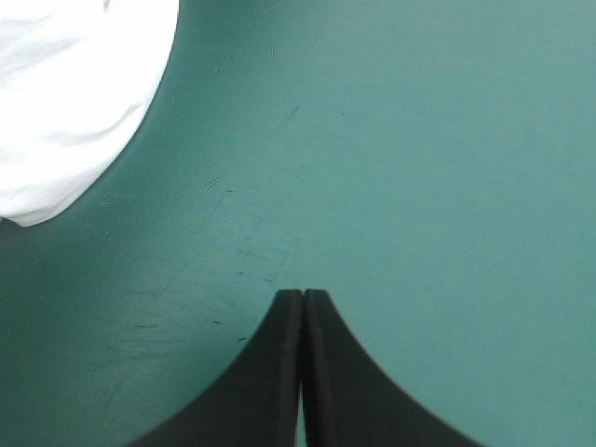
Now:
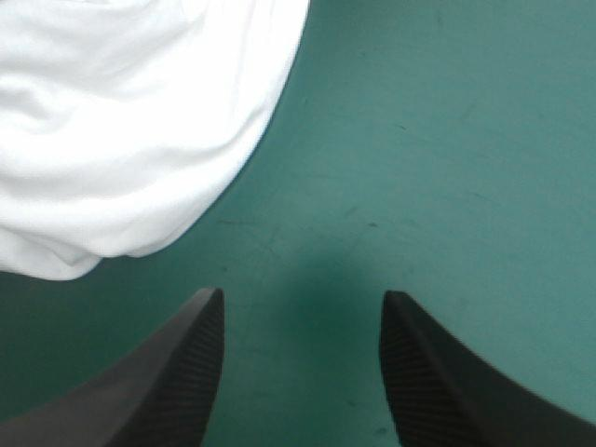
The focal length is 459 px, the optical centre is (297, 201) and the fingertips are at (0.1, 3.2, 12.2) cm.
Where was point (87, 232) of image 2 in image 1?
out of view
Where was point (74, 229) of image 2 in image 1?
out of view
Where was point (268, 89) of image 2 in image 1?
[144, 89]
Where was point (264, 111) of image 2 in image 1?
[140, 106]
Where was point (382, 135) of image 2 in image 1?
[234, 126]
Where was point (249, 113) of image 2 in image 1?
[128, 106]
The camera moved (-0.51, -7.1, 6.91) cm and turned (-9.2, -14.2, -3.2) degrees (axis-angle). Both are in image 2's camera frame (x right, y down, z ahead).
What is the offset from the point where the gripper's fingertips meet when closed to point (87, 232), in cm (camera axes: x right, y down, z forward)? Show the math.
Match in image 1: out of view, so can't triangulate
Depth by eye ≈ 23.5 cm
Right of the camera = (x - centre x) × depth / focal length = (87 - 297) × 23.5 / 459 = -10.8 cm
Down from the camera = (y - centre y) × depth / focal length = (232 - 201) × 23.5 / 459 = 1.6 cm
From the fingertips = (right, down, depth) - fingertips = (-10.8, 1.6, 23.5) - (0.1, 3.2, 12.2) = (-10.9, -1.6, 11.3) cm
If I closed now, would that point be between the fingertips? no
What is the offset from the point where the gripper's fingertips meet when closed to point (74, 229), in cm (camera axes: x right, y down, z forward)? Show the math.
Match in image 1: out of view, so can't triangulate
Depth by eye ≈ 23.2 cm
Right of the camera = (x - centre x) × depth / focal length = (74 - 297) × 23.2 / 459 = -11.3 cm
Down from the camera = (y - centre y) × depth / focal length = (229 - 201) × 23.2 / 459 = 1.4 cm
From the fingertips = (right, down, depth) - fingertips = (-11.3, 1.4, 23.2) - (0.1, 3.2, 12.2) = (-11.4, -1.8, 11.0) cm
If I closed now, would that point be between the fingertips? no
